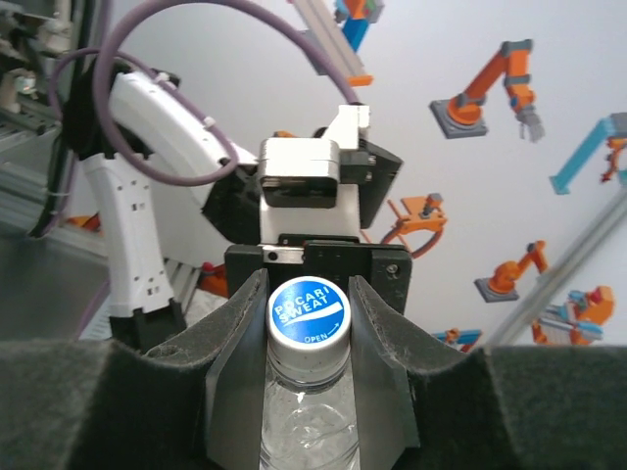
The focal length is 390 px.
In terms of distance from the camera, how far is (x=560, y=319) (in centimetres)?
83.6

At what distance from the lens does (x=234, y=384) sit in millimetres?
78

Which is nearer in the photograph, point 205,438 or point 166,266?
point 205,438

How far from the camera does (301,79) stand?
0.66 m

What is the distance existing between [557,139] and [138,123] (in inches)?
28.45

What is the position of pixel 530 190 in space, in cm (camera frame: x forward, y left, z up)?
(77.0, -43.3, 8.7)

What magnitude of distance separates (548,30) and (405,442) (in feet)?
2.55

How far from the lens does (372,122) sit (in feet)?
2.30

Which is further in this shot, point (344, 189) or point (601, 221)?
point (601, 221)

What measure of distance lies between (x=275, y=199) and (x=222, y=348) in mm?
142

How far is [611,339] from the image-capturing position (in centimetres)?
72.7

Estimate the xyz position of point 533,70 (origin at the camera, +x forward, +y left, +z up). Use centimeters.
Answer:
(66.4, -37.9, 28.3)

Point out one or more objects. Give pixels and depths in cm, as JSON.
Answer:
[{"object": "blue cap", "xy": [309, 310], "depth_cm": 13.0}]

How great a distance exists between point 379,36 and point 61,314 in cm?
67.4

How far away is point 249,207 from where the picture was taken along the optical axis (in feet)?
1.06

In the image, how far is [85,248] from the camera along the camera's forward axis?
73.1 centimetres

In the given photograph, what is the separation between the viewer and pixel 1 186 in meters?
0.77

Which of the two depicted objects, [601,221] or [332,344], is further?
[601,221]
